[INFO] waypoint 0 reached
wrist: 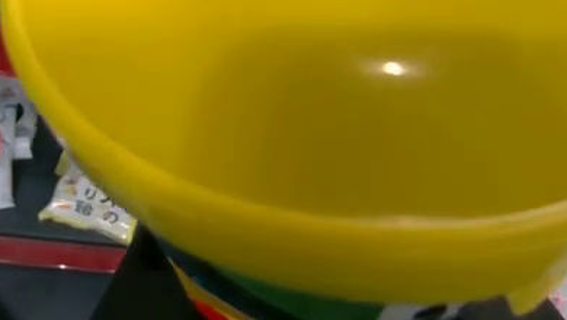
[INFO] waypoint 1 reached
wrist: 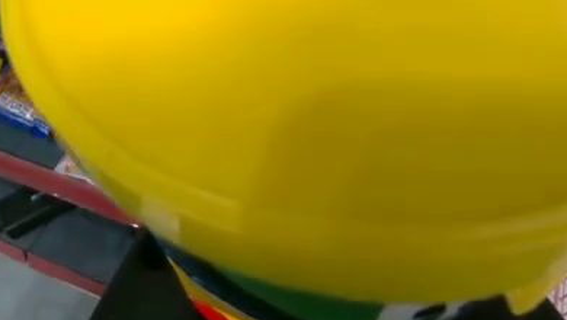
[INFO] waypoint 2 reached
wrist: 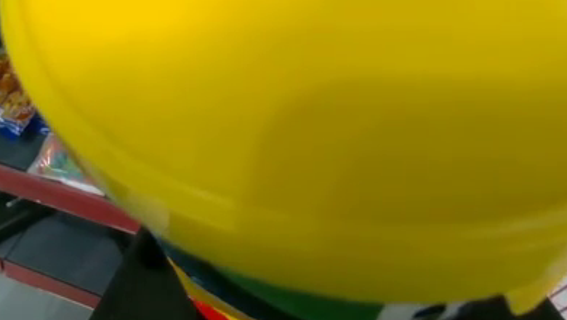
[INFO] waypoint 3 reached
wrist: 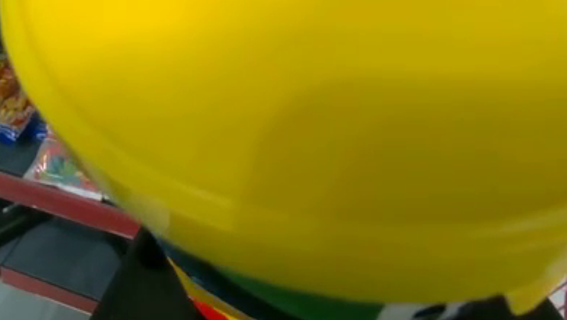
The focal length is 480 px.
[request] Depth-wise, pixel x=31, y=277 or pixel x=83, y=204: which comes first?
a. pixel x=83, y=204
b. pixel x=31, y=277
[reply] a.
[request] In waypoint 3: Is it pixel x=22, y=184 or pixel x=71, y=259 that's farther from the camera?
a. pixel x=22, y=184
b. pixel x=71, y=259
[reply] b.
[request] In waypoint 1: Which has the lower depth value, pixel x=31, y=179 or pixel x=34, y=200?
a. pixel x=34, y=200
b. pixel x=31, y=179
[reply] b.
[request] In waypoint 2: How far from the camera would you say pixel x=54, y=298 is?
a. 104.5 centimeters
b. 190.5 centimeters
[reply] a.
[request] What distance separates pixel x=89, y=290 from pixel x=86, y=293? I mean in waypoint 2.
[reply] 0.8 centimeters.
